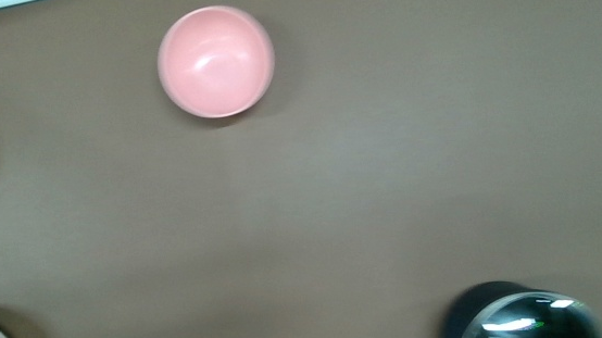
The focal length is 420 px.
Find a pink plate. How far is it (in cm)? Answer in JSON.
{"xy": [217, 51], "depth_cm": 56.2}
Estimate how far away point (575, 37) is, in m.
0.567
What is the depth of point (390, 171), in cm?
58.7
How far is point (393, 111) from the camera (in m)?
0.582
